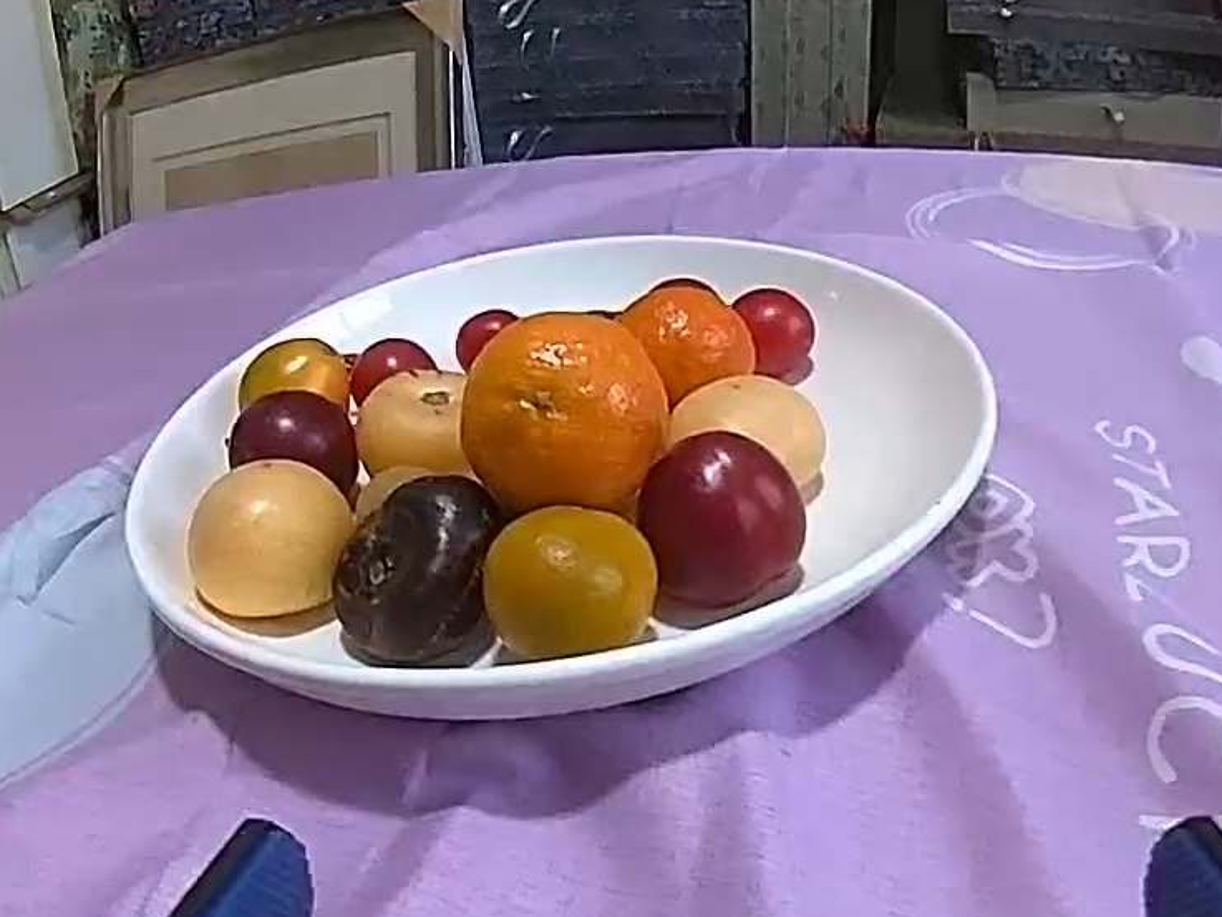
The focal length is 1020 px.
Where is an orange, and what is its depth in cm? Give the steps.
Pixel: (564, 413)
Edges: (461, 412), (670, 412)
Apparent size = 670 − 461 = 209 px
Physical size ≈ 4.8 cm
Distance = focal length × physical size ÷ apparent size = 1020 × 4.8 ÷ 209 = 23.4 cm
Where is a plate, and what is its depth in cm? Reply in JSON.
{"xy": [917, 385], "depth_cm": 30.9}
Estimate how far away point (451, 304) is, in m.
0.383
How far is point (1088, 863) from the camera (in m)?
0.191
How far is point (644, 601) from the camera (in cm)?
22.2
